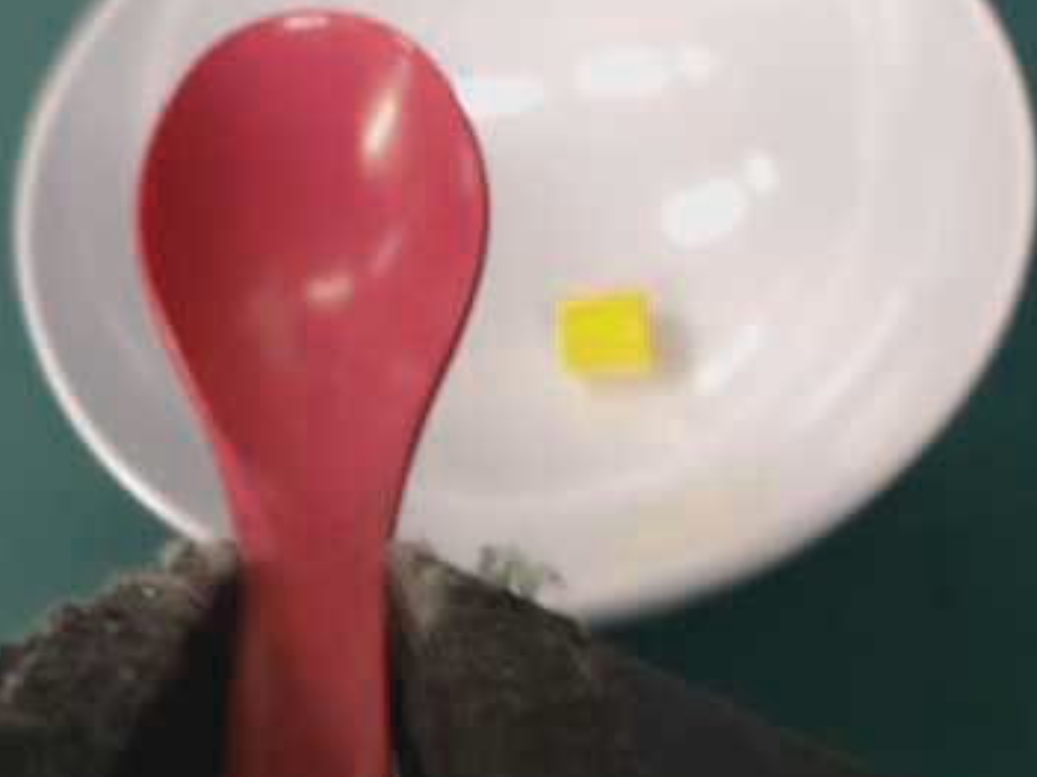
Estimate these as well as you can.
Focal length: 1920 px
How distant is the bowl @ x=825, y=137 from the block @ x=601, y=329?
The block and the bowl are 51 mm apart.

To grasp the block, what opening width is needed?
The width of the block is 17 mm.

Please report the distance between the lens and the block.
The block sits 338 mm from the camera.

